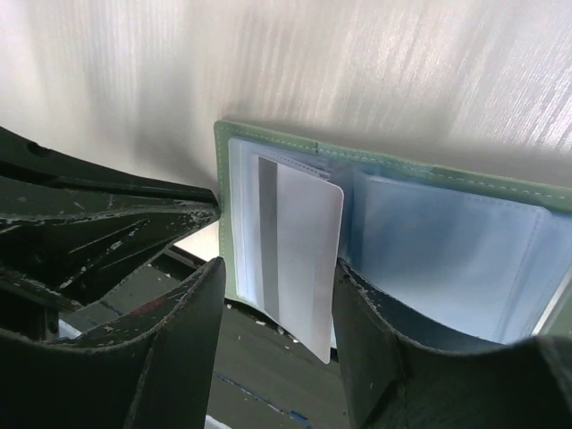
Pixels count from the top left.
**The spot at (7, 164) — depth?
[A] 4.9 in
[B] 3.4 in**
[A]

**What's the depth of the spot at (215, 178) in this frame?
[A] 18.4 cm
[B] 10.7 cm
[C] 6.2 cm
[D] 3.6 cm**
[A]

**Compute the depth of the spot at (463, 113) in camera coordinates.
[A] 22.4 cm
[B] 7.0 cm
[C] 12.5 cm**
[C]

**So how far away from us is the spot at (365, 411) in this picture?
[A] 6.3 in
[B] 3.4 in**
[B]

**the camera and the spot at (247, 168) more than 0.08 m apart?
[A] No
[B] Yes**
[B]

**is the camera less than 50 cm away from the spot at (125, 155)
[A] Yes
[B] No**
[A]

